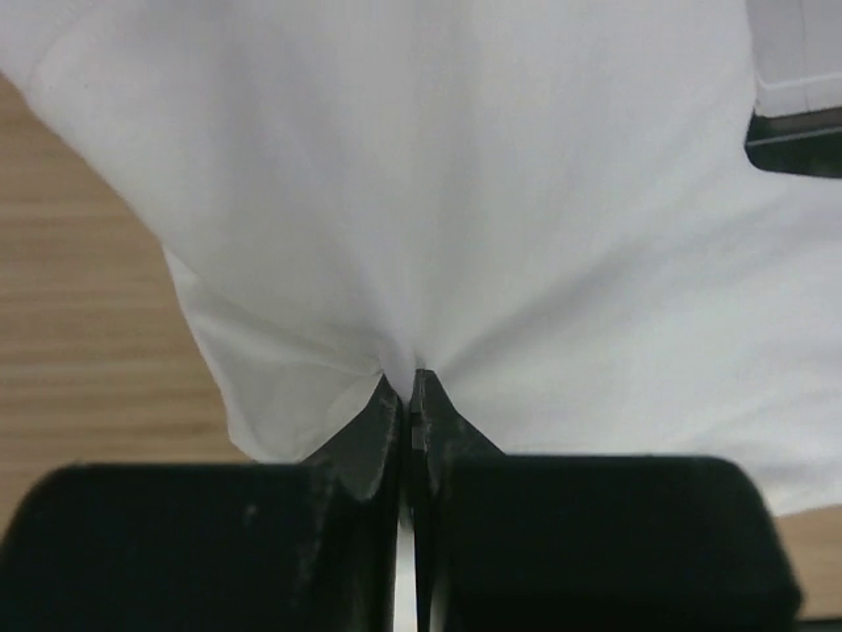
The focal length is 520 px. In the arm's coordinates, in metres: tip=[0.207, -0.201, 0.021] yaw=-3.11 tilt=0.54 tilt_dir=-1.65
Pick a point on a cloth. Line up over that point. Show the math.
Cloth: at (501, 196)
Spot straight below the gripper: (408, 366)
Offset right in the image ≈ 0.028 m
Offset up in the image ≈ 0.050 m
Image right, in the arm's axes = (cos(yaw), sin(yaw)) = (cos(-3.11), sin(-3.11)) = (-1.000, -0.032)
Image up, in the arm's axes = (-sin(yaw), cos(yaw)) = (0.032, -1.000)
Move = offset right * image right + offset up * image up = 0.028 * (-1.000, -0.032) + 0.050 * (0.032, -1.000) = (-0.026, -0.051) m
Goal = tip + move = (0.207, -0.201) + (-0.026, -0.051) = (0.181, -0.252) m
Length of the move = sqrt((-0.026)^2 + (-0.051)^2) = 0.057 m
Already lined up (within 0.02 m)? 0.057 >= 0.02, so no
